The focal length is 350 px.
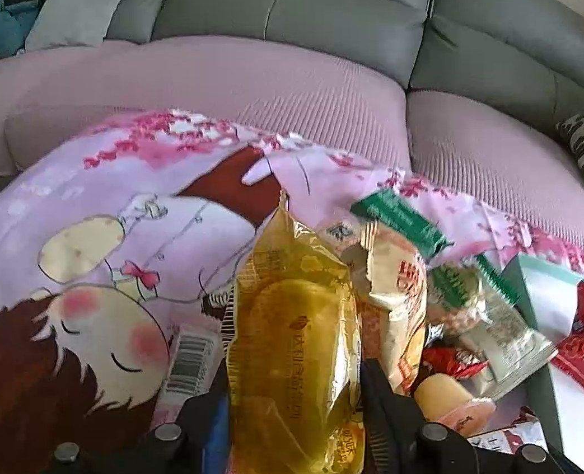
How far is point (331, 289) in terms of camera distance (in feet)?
0.35

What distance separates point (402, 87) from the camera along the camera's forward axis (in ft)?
2.81

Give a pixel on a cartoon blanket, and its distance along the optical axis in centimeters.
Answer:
[75, 287], 18.6 centimeters

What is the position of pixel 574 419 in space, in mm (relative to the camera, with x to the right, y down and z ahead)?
(214, 128, 165)

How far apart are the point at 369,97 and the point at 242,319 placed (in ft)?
1.96

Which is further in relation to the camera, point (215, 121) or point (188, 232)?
point (215, 121)

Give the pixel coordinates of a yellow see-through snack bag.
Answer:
(293, 332)

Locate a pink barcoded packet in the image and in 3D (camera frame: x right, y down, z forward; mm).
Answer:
[192, 360], at (-46, 56, 147)

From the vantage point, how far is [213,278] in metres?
0.21

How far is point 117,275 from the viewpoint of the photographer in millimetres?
198

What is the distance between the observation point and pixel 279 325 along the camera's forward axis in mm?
103

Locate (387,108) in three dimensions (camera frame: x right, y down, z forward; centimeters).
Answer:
(17.8, -24.7, 60.4)

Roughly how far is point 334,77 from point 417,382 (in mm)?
619

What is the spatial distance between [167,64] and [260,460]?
2.246 feet

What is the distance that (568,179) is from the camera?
1.580 feet

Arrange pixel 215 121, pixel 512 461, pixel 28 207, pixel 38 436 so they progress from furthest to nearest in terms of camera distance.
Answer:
pixel 215 121 → pixel 28 207 → pixel 38 436 → pixel 512 461

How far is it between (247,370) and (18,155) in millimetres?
717

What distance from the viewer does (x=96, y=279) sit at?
0.19 meters

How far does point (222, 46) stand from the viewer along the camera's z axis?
0.71 metres

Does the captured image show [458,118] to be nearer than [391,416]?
No
